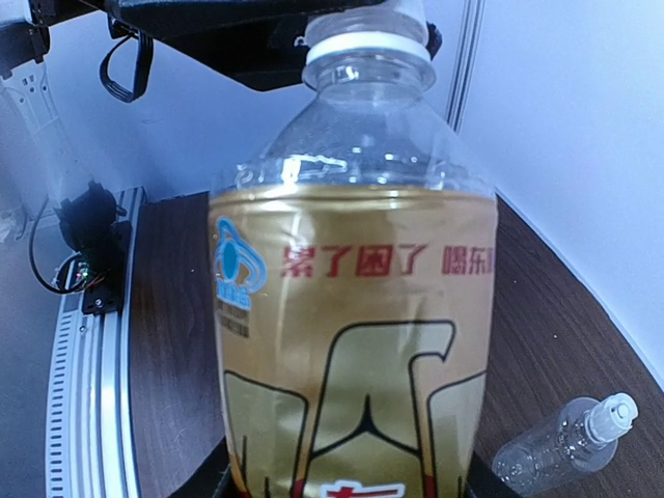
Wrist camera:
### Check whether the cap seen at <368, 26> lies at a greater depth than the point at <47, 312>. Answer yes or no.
no

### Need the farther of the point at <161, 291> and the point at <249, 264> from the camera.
the point at <161, 291>

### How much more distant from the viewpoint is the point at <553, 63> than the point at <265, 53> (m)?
0.371 m

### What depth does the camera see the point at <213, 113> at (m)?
0.599 m

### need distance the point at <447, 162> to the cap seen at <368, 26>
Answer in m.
0.033 m

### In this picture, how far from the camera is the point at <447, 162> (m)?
0.054 m

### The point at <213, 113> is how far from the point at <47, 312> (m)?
0.455 m

